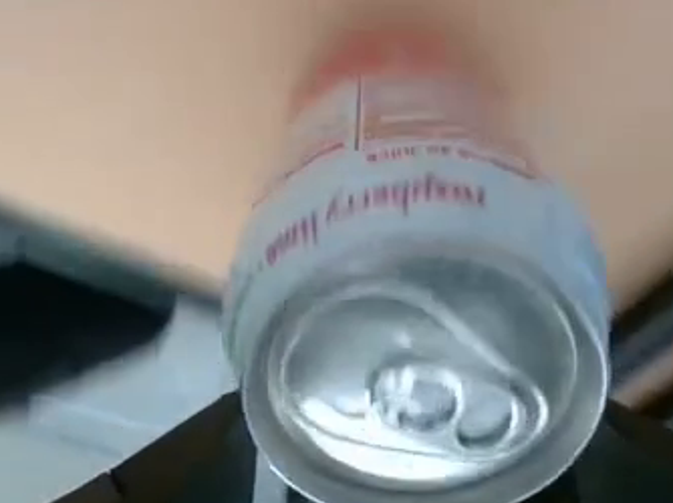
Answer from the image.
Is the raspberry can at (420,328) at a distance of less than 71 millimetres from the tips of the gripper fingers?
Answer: yes
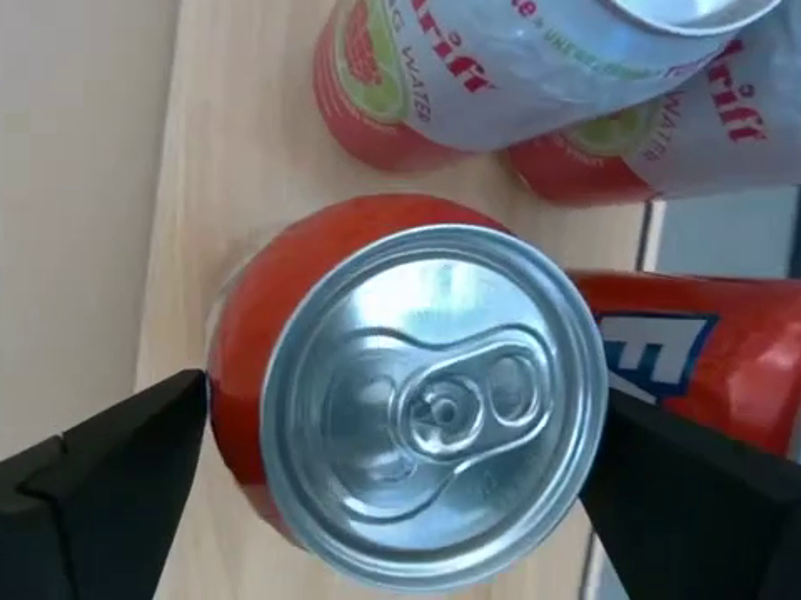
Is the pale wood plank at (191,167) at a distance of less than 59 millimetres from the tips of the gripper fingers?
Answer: no
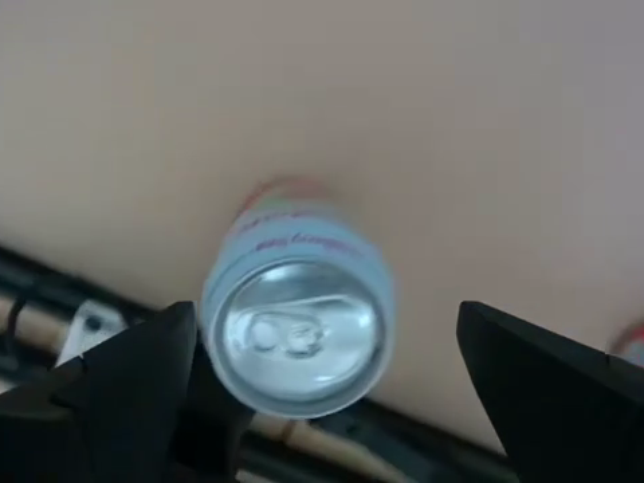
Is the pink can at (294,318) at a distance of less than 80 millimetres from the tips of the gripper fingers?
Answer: yes
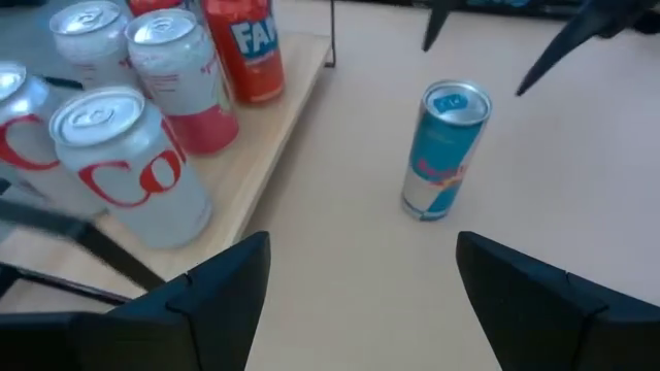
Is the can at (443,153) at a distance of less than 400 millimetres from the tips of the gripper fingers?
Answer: yes
